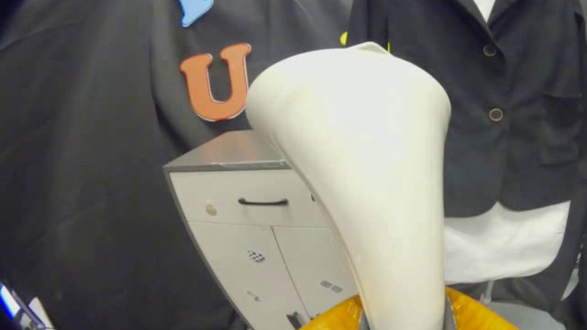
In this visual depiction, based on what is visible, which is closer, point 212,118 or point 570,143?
point 570,143

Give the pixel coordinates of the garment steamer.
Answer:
[376, 208]

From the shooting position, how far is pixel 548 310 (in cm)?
90.0

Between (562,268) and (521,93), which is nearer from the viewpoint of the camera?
(521,93)

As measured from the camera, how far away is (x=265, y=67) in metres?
0.969

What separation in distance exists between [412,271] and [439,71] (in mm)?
419

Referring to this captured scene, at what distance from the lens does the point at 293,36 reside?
0.906 meters

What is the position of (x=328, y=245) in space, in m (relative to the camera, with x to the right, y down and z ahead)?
(0.068, 0.194, 0.607)

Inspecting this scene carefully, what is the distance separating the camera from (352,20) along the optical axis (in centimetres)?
49.6

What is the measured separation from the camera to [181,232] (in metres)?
1.180

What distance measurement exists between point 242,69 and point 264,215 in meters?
0.626

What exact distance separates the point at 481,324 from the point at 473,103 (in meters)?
0.435

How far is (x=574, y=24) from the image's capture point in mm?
295

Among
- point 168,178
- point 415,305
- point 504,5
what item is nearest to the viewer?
point 415,305

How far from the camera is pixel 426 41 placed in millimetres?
407

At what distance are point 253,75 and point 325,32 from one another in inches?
11.43

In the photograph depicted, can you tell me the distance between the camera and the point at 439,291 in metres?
0.103

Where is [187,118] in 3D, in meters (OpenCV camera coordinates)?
(-0.433, -0.199, 1.094)
